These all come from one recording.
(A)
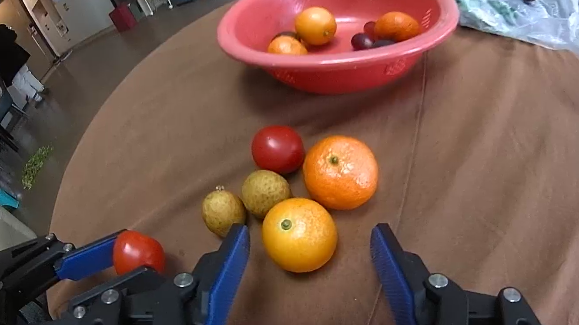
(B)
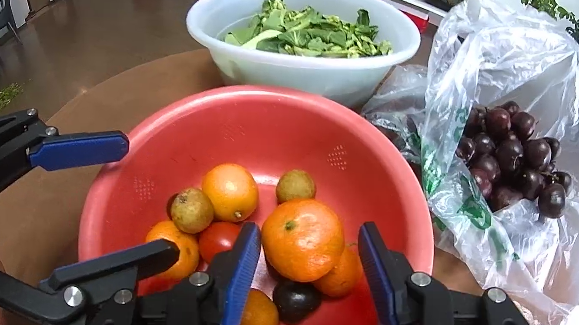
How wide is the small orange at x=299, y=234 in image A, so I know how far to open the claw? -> 3.5 centimeters.
